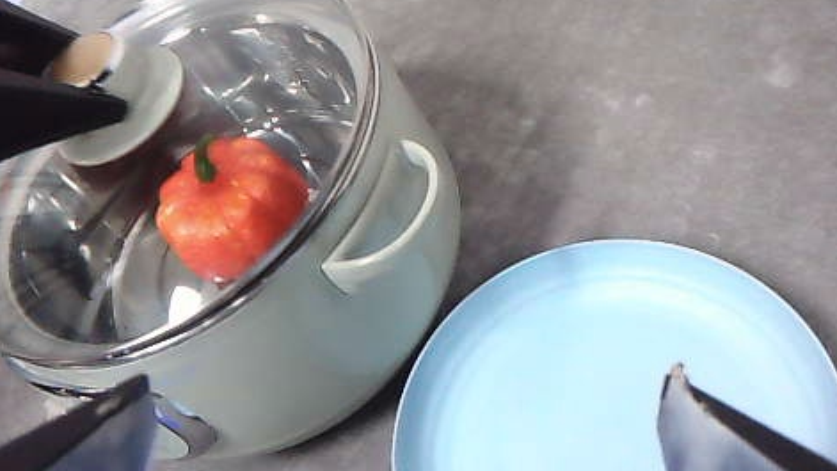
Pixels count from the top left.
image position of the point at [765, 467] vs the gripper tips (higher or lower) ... lower
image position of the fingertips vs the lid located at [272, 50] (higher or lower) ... lower
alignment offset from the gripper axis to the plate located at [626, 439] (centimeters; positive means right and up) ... [+10, -15]
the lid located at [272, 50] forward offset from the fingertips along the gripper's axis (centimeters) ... 34
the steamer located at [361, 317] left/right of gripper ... left
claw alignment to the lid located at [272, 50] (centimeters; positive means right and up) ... [-8, +1]
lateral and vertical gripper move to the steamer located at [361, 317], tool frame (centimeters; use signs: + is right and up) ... [-2, -9]
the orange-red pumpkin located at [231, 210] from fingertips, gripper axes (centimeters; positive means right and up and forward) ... [-9, -6, +27]
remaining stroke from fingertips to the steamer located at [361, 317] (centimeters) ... 21
